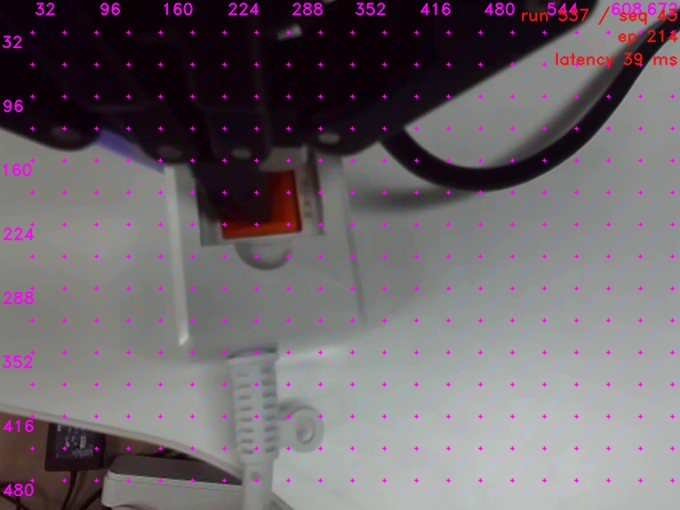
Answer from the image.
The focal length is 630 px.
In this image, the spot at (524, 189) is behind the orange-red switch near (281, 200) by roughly 2.1 inches.
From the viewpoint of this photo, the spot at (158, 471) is 33.3 inches away.
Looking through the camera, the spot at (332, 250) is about 6.7 inches away.
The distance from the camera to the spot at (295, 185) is 6.9 inches.
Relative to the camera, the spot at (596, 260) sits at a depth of 8.8 inches.
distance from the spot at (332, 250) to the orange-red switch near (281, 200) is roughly 0.8 inches
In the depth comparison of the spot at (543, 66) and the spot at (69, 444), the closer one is the spot at (543, 66).
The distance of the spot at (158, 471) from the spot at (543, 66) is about 30.4 inches.
